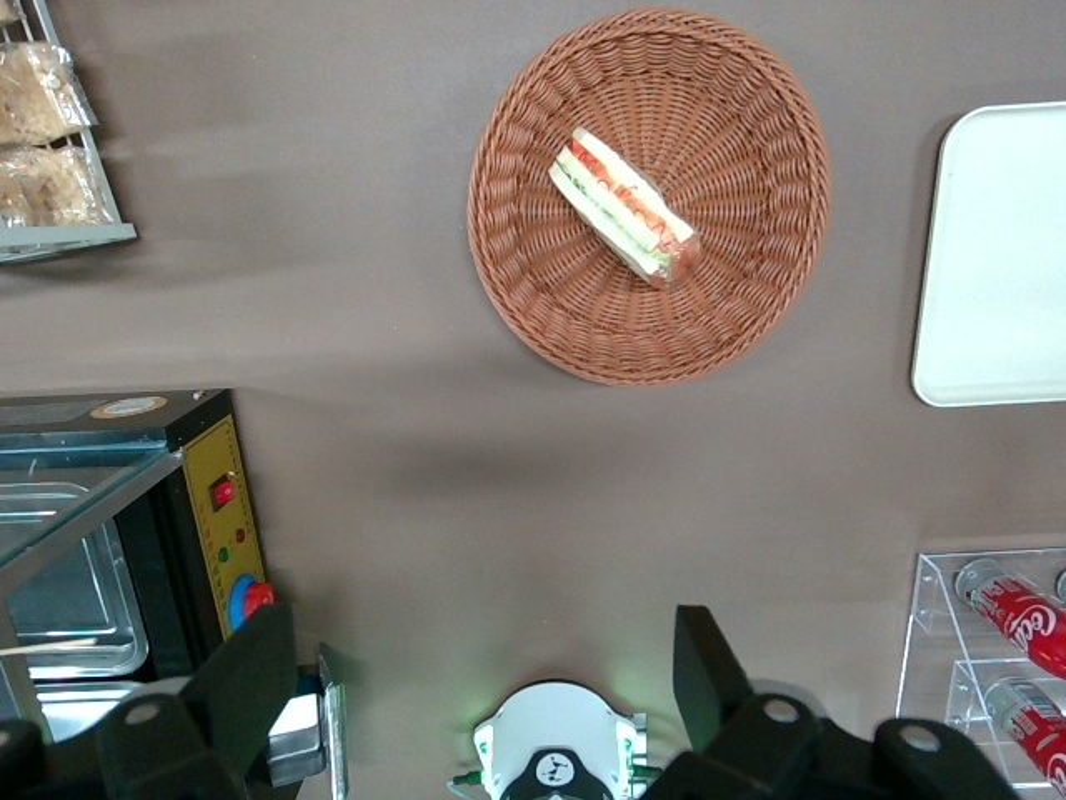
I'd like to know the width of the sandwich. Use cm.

~5.1 cm.

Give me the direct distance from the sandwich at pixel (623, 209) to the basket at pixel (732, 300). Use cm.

~15.3 cm.

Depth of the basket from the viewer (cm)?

~57.8 cm.

